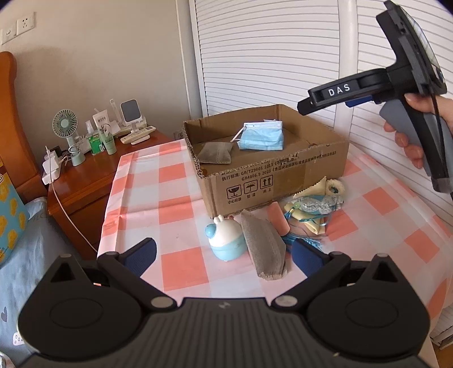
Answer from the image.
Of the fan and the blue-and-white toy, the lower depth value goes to the blue-and-white toy.
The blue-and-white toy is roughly 40 mm across.
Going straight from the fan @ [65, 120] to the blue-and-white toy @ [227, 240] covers 718 mm.
